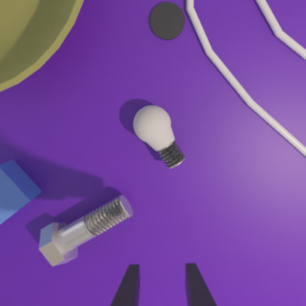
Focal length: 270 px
point (84, 18) depth from viewpoint (centimeters): 16.3
point-to-point distance the bolt near (81, 230)–the bulb near (158, 134) (centimeters): 7.9
camera-to-point (64, 302) distance (centimeters): 20.6
the coin near (167, 20) depth from viewpoint (centimeters): 16.0
